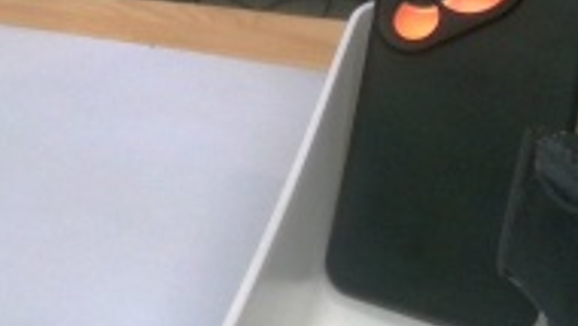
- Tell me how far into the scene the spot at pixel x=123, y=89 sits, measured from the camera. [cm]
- 40.4 centimeters.
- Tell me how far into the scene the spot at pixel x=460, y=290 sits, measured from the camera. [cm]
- 26.7 centimeters.
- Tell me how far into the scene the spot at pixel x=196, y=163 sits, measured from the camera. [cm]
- 35.4 centimeters.
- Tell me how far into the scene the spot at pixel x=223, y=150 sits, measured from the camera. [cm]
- 36.1 centimeters.
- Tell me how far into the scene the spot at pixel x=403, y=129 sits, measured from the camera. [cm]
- 27.3 centimeters.
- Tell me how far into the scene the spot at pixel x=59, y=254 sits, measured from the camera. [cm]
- 30.5 centimeters.
